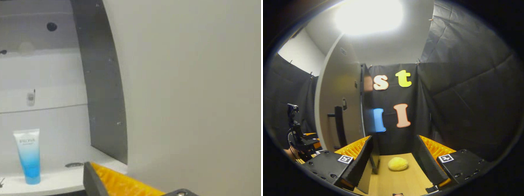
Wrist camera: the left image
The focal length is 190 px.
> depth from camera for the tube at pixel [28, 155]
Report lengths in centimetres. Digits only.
30.7
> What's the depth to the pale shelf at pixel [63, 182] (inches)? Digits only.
13.3
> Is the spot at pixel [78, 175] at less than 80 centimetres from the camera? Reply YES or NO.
YES.
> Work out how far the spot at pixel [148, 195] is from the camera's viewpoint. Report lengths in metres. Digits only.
0.106
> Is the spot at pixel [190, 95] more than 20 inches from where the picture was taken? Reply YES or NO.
NO.
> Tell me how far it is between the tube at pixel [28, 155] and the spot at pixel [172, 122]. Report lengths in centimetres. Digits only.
26.7
